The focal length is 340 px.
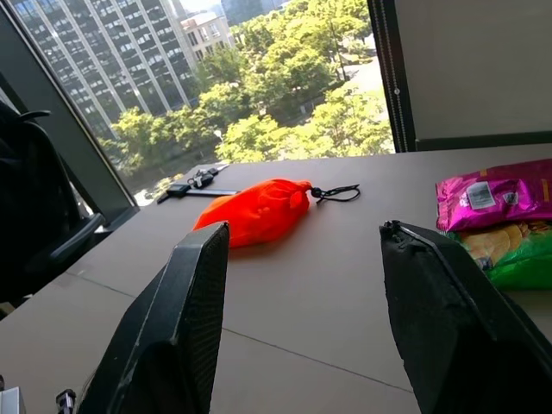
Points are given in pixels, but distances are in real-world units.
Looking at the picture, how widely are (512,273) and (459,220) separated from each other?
7.4 centimetres

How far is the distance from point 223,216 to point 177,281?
45.2 centimetres

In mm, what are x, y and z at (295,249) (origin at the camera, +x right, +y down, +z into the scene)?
(33, 56, 457)

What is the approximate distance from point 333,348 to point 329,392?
0.137 feet

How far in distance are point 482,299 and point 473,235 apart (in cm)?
31.2

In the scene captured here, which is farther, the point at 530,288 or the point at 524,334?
the point at 530,288

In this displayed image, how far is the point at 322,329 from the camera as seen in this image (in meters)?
0.335

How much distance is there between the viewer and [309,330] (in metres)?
0.339

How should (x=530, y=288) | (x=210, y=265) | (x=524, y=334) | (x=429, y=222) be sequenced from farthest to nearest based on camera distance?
(x=429, y=222), (x=530, y=288), (x=210, y=265), (x=524, y=334)

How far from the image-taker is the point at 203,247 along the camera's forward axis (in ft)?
0.253

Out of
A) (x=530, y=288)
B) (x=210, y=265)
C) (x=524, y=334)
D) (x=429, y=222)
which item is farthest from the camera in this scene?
(x=429, y=222)

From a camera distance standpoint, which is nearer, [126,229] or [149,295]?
[149,295]

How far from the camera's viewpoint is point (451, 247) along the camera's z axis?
2.93 inches

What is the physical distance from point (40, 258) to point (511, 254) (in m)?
0.997

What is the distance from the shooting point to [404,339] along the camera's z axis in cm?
8.2

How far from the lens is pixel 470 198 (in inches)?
13.99

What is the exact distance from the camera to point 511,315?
6.0cm

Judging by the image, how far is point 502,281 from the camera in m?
0.293

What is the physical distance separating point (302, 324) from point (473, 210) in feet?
0.689

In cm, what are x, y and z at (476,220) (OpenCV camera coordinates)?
(20.5, 1.2, 33.6)

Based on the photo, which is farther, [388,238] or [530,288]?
[530,288]

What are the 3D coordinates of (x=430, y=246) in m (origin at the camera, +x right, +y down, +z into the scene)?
(0.036, 0.009, 0.076)

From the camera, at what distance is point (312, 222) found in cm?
49.8
